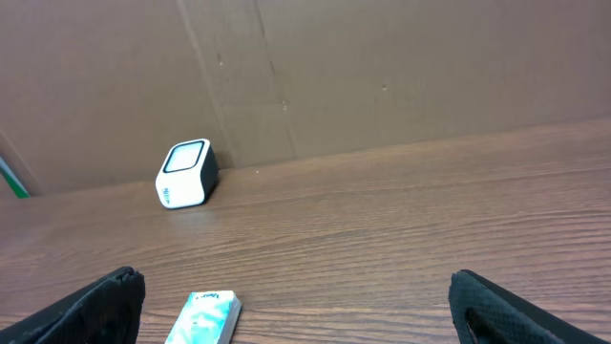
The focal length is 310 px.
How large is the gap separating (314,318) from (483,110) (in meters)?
0.467

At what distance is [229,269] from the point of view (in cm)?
38.9

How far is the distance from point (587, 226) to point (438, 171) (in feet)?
0.632

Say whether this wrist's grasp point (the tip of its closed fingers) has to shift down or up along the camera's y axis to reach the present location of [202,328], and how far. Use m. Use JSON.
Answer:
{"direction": "down", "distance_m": 0.109}

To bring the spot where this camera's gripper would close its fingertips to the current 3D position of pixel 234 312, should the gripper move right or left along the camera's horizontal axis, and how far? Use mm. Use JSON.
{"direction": "left", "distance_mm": 68}

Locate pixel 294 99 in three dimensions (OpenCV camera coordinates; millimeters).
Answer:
(-16, -137, 600)

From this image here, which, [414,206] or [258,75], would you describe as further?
[258,75]

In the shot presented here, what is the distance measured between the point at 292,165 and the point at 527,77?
0.435 meters

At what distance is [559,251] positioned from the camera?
30.0 cm

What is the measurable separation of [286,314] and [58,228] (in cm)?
56.3

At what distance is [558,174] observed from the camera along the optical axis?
0.406m

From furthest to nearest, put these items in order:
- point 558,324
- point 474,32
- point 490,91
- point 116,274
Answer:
point 490,91 → point 474,32 → point 116,274 → point 558,324

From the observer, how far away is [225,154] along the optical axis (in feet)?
2.262

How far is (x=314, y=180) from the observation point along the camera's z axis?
1.808 ft

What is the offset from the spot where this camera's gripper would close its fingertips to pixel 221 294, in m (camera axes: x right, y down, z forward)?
(-0.083, 0.092, 0.220)

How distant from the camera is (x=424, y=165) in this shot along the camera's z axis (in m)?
0.508

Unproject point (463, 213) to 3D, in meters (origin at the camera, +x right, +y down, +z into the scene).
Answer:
(0.199, 0.053, 0.382)

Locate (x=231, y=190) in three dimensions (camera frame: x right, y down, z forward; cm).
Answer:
(-13.5, 3.8, 58.9)

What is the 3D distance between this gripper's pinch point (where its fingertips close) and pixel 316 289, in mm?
252

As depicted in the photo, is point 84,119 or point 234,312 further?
point 84,119

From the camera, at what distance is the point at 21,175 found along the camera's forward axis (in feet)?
2.835

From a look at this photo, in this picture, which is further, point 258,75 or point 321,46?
point 258,75

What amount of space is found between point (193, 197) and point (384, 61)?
414mm

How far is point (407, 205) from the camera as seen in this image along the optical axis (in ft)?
1.385

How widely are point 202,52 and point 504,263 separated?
57.9cm

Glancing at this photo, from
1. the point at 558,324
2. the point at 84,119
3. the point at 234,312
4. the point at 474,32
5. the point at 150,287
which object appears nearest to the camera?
the point at 558,324

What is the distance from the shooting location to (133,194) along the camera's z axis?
27.11 inches
